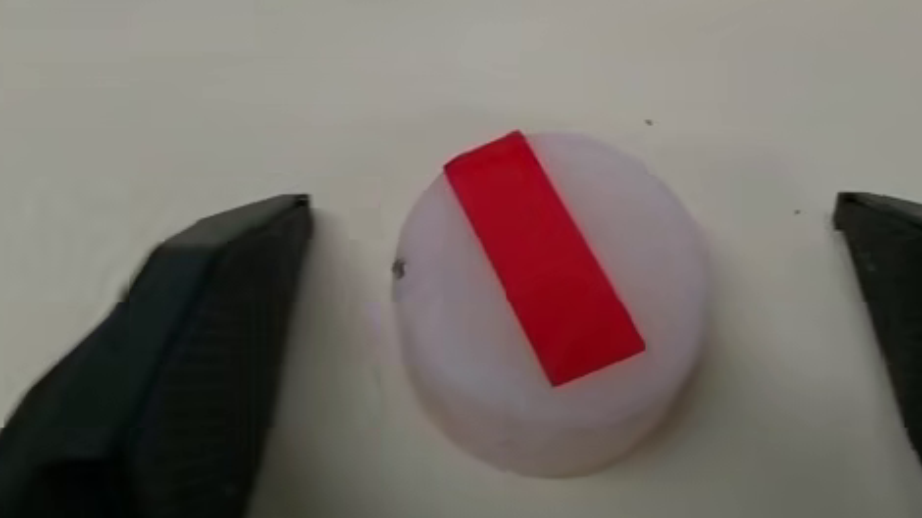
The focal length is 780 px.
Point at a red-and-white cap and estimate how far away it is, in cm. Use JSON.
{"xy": [546, 293], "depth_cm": 8.0}
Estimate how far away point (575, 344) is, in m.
0.077
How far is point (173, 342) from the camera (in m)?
0.063
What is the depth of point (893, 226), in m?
0.085
